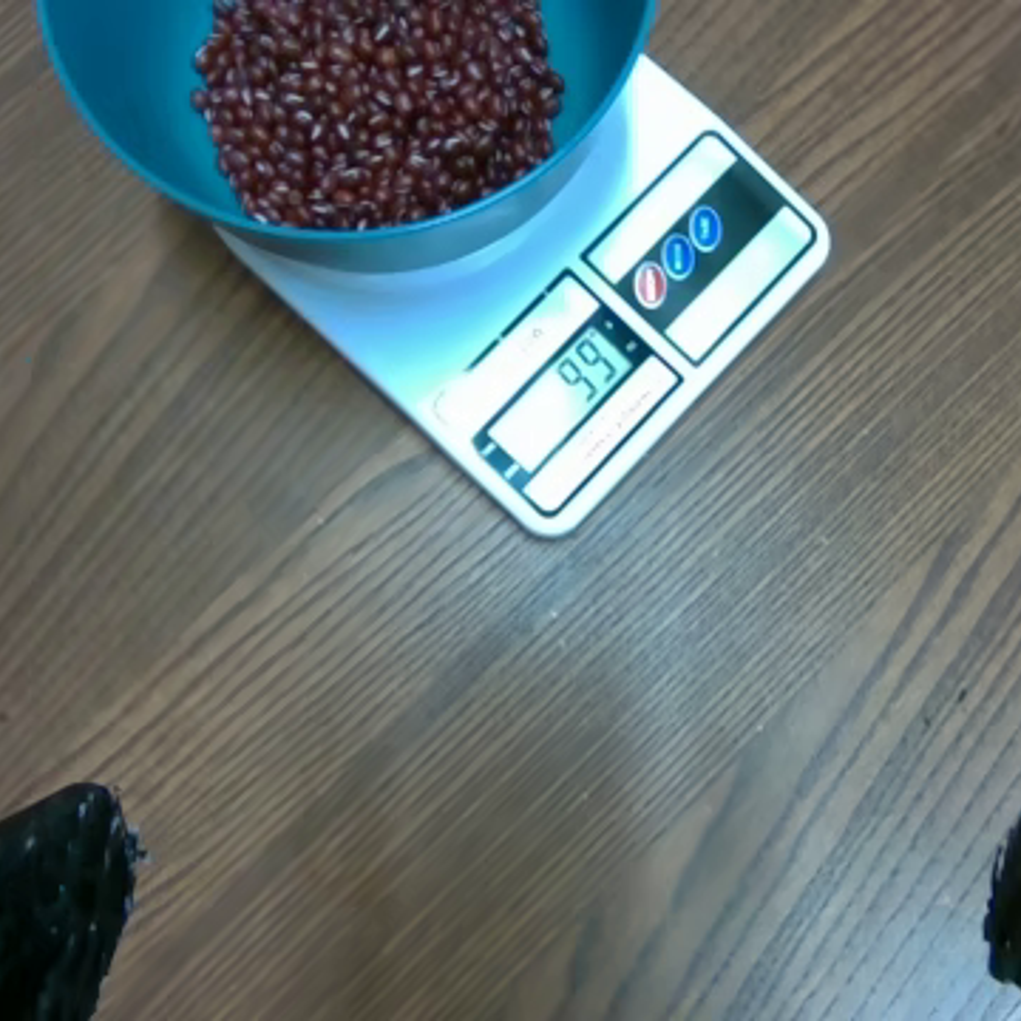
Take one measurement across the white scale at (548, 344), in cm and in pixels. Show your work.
Physical size ≈ 15.2 cm
Edges: (386, 397), (681, 86)
Apparent size = √((681 - 386)² + (397 - 86)²) = 429 px
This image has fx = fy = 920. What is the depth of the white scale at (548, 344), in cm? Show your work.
Distance from the camera = focal length · physical size / apparent size = 920 · 15.2 / 429 = 32.6 cm
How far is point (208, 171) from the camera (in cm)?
29.0
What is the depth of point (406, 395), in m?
0.310
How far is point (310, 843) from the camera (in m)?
0.305
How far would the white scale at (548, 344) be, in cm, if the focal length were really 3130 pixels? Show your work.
Distance from the camera = focal length · physical size / apparent size = 3130 · 15.2 / 429 = 110.9 cm
